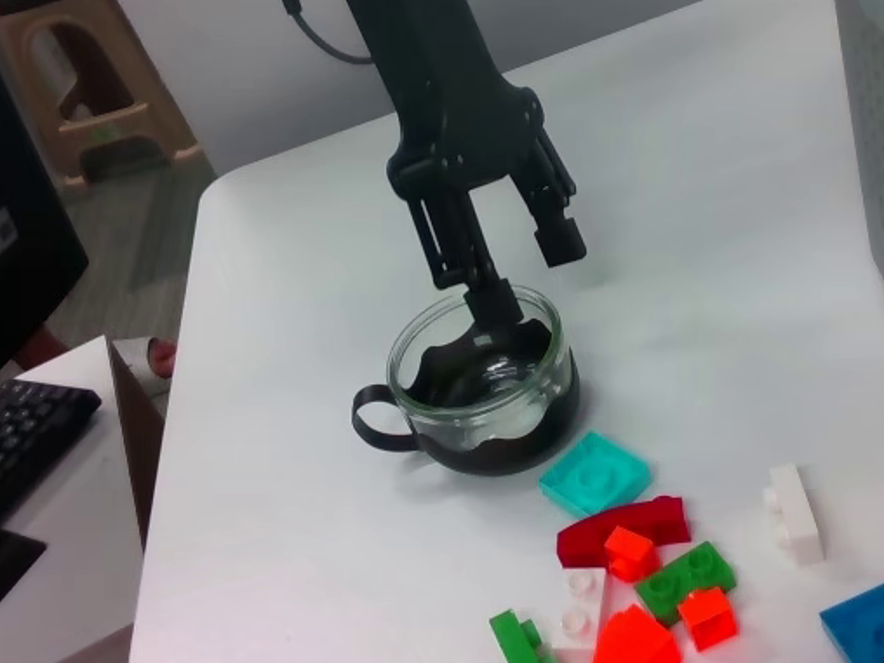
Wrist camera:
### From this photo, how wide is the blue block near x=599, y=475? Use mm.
32 millimetres

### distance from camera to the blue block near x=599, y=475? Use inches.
Approximately 15.9 inches.

